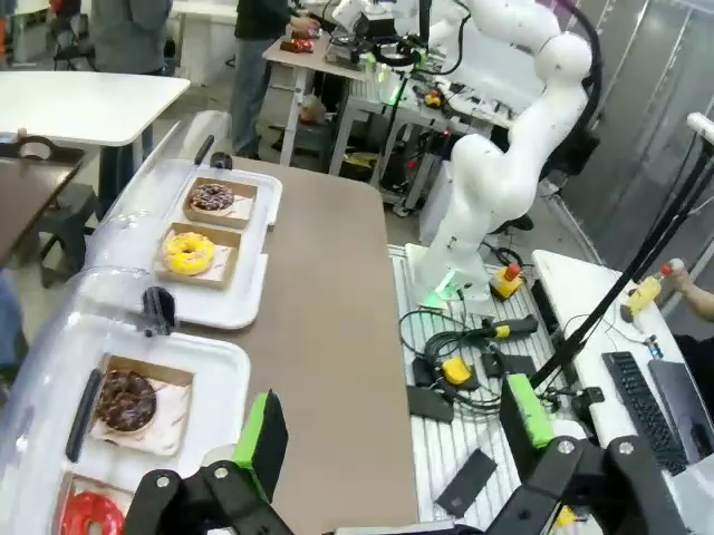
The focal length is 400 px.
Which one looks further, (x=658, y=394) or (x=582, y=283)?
(x=582, y=283)

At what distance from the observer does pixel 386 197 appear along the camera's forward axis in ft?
8.493

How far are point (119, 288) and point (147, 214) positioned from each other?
0.141 metres

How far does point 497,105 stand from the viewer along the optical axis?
2.074m

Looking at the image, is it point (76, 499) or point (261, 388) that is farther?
point (261, 388)

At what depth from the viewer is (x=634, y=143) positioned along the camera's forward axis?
2528 mm

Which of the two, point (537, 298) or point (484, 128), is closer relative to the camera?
point (537, 298)

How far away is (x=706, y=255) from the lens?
1.786 m

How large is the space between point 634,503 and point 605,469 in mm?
19

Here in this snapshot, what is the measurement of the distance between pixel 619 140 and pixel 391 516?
3372 millimetres

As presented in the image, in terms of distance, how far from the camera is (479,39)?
188.5cm

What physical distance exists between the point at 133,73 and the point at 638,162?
3.316 metres

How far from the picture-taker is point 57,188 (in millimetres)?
463

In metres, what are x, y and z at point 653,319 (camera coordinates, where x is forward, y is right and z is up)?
(1.114, 1.013, -0.157)

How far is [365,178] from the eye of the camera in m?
2.602

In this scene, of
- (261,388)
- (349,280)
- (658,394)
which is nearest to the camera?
(261,388)

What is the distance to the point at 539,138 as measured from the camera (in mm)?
764

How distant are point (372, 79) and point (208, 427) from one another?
231.8 centimetres

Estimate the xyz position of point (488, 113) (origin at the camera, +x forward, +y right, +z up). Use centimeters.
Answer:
(207.7, 74.2, 90.1)

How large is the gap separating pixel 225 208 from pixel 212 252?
0.448 feet

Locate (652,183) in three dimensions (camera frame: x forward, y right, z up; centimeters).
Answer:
(235.7, 216.8, 65.9)

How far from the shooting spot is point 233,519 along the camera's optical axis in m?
0.085

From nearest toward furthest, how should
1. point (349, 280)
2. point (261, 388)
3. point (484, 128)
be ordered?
point (261, 388) → point (349, 280) → point (484, 128)
